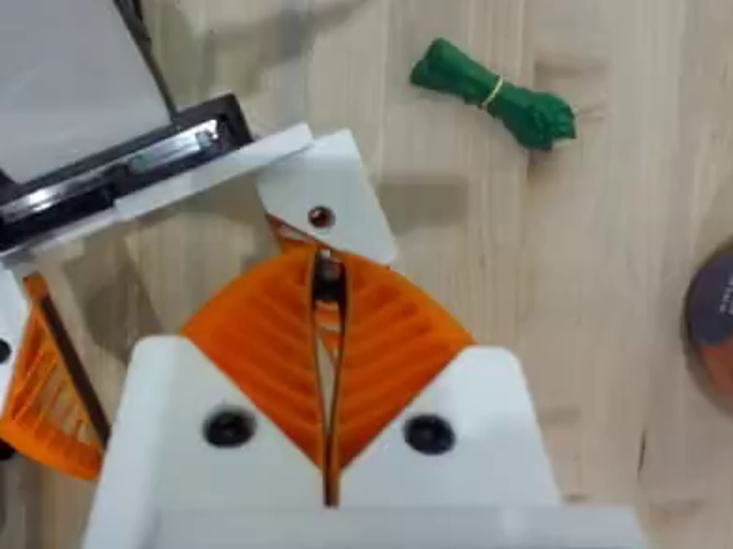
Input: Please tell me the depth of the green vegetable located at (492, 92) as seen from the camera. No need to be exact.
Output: 41 centimeters from the camera.
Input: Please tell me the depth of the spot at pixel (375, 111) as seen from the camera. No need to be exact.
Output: 43 centimeters from the camera.
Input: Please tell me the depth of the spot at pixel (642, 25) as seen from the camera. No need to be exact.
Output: 44 centimeters from the camera.
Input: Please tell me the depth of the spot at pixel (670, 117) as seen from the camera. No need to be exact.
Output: 45 centimeters from the camera.
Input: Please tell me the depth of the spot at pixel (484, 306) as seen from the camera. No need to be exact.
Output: 45 centimeters from the camera.
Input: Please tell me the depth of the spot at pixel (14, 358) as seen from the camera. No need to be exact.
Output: 25 centimeters from the camera.
